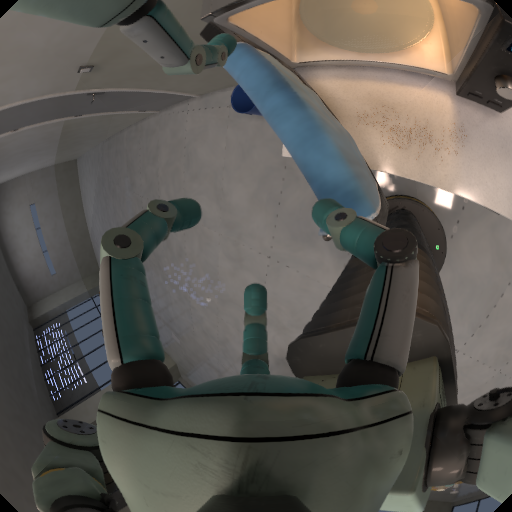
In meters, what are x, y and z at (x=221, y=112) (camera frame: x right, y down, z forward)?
(-0.306, -1.271, 1.550)

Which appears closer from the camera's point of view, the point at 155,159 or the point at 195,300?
the point at 155,159

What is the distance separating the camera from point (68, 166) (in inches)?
251.25

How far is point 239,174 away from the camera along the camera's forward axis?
5.580 ft

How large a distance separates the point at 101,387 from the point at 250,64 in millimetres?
8676

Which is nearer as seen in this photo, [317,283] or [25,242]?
[317,283]

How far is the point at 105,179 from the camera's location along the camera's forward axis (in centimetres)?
407.0

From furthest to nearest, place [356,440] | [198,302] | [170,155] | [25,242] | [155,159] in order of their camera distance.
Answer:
[25,242], [198,302], [155,159], [170,155], [356,440]

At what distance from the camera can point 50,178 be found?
5808mm

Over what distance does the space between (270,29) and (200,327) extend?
3.58m

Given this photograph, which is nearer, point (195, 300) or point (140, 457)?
point (140, 457)

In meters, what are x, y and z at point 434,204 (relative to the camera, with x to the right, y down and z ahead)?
(1.058, -0.305, 0.907)

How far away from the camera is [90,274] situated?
8.98 metres

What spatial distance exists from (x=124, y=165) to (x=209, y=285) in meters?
2.77

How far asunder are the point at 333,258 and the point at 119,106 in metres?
2.50

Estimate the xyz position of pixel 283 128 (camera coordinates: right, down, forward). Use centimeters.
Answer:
(2.6, -12.3, 17.6)

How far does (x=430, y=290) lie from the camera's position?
0.28m

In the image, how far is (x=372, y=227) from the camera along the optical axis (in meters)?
0.08

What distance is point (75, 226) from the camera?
7.65m

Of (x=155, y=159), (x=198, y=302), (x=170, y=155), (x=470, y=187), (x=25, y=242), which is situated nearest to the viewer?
(x=470, y=187)

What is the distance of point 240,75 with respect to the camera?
0.17m

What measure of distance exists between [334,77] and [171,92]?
1.72 m

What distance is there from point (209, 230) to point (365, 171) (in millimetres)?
2106
